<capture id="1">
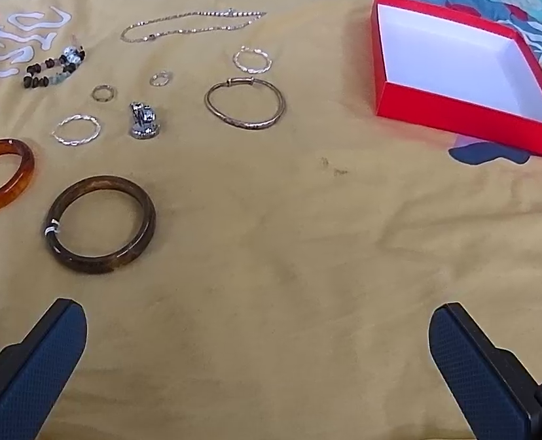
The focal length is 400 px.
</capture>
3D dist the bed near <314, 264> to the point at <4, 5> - 24 inches
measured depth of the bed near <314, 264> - 10 inches
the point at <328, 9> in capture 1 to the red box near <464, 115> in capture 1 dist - 10 inches
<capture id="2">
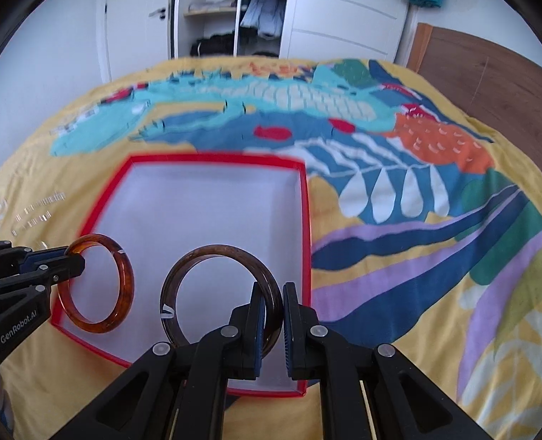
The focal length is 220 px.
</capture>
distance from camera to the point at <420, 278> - 7 inches
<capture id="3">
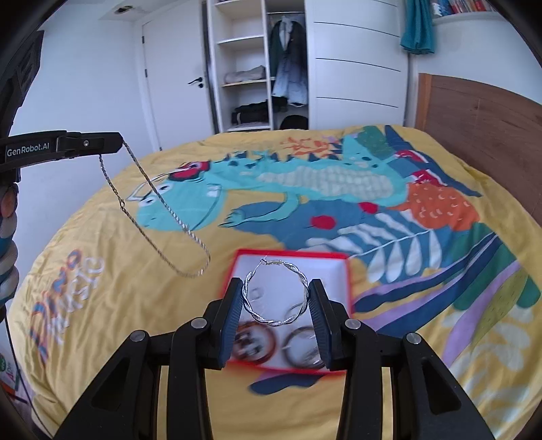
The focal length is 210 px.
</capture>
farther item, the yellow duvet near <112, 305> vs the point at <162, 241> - The point at <162, 241>
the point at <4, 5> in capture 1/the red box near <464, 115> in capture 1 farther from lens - The point at <4, 5> in capture 1
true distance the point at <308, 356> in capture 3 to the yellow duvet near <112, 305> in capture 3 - 16 inches
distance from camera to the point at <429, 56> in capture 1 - 16 inches
